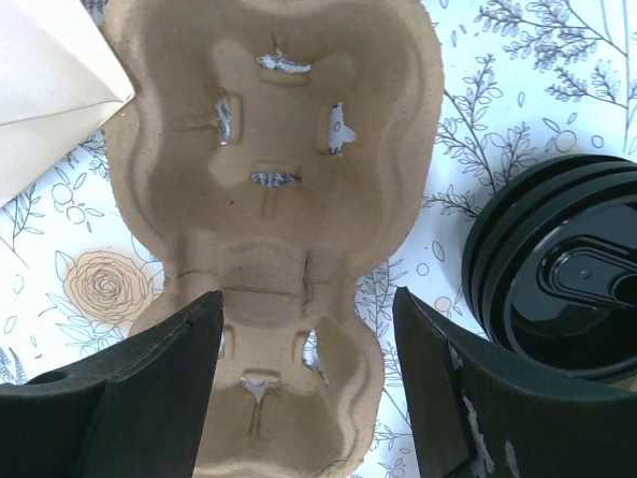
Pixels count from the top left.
**Determine whether the cardboard cup carrier at (x=279, y=199) or pixel (x=62, y=62) is closer to the camera. Tell me briefly.**
pixel (x=62, y=62)

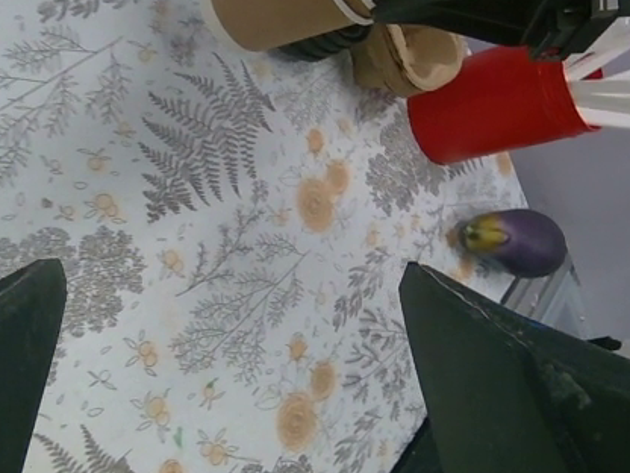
**Determine whether the purple eggplant at (x=515, y=241) or pixel (x=34, y=310) is closer to the camera. Tell me briefly.**
pixel (x=34, y=310)

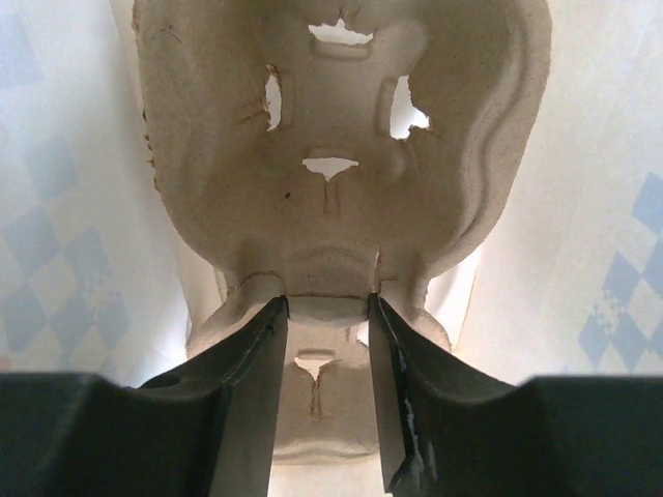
**Determine whether pixel (x=283, y=291) or pixel (x=66, y=393) is closer to the camera. Tell me briefly.**
pixel (x=66, y=393)

